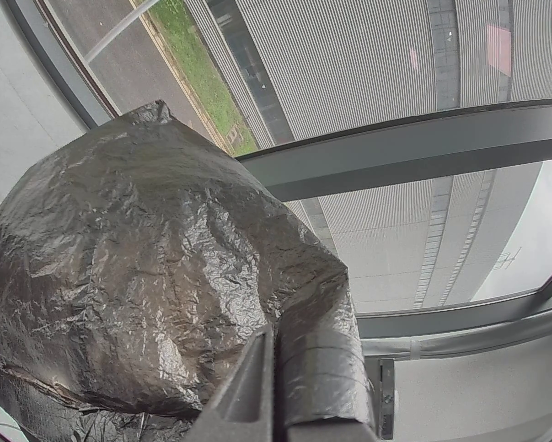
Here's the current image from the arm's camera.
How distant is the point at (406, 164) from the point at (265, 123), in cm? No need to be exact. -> 37 cm
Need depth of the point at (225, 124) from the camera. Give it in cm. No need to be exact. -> 64 cm
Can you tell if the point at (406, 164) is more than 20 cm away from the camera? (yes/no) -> yes
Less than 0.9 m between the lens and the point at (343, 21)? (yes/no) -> yes
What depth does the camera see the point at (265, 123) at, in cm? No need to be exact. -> 61 cm
